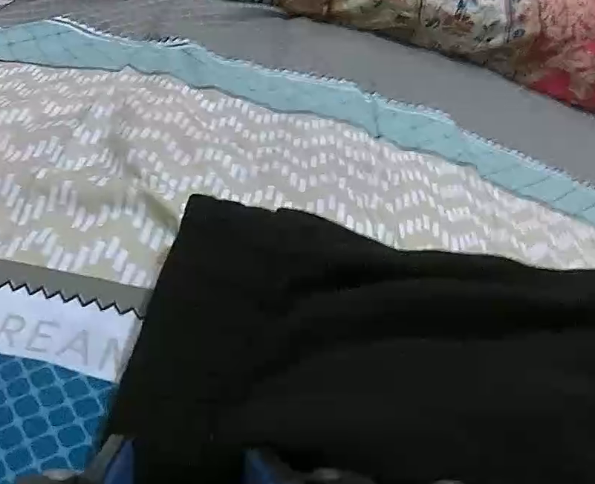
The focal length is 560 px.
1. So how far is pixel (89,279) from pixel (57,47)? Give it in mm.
It's about 334 millimeters.
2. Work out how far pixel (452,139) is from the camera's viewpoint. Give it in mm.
It's roughly 524 millimeters from the lens.
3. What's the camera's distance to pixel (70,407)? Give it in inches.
About 8.1 inches from the camera.
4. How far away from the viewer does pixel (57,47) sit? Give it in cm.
Approximately 48.8 centimeters.
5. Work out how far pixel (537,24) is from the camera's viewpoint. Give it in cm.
The camera is 66.7 centimeters from pixel (537,24).
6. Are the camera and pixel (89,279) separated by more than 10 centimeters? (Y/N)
Y
